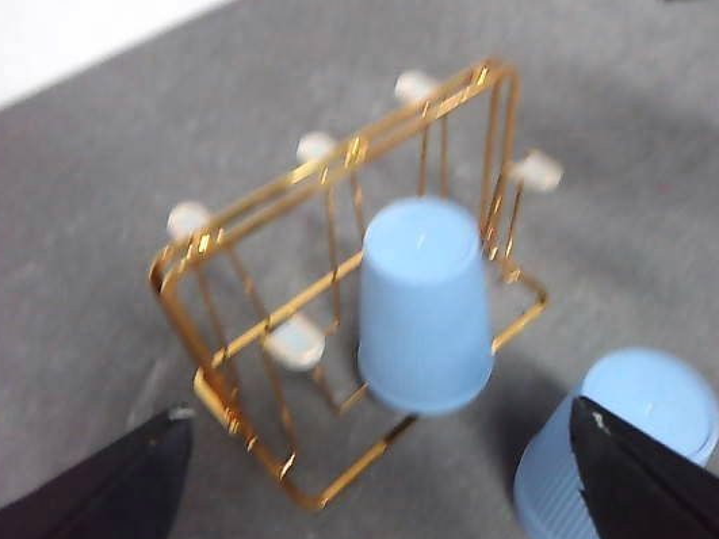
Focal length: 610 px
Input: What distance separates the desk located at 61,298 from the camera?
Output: 18.7 inches
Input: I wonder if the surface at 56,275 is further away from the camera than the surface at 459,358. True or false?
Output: true
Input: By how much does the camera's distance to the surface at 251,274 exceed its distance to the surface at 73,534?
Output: 15.6 inches
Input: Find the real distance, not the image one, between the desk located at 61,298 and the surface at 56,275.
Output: 1.0 inches
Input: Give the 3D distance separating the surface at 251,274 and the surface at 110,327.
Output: 4.2 inches
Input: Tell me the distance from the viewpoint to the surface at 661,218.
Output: 19.2 inches
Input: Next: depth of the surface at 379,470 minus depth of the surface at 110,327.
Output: -3.1 inches
